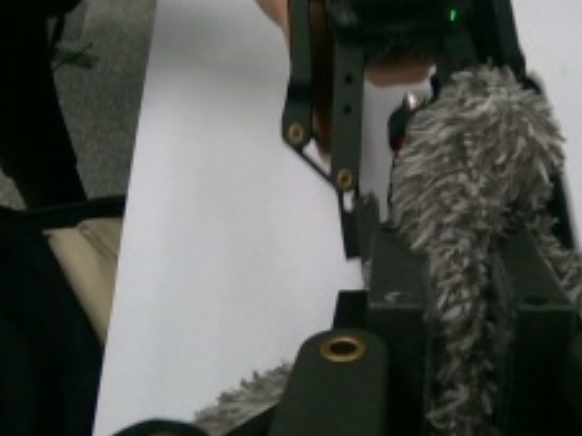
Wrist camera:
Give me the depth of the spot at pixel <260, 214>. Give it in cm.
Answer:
Roughly 29.4 centimetres.
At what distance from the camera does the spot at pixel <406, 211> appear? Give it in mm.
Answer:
Its depth is about 95 millimetres.
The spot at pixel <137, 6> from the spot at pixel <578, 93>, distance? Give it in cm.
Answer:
approx 137.1 centimetres
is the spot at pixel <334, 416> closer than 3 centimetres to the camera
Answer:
No
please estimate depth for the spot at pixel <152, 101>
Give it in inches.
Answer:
Roughly 13.6 inches from the viewpoint.
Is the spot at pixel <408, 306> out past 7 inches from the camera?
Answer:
No
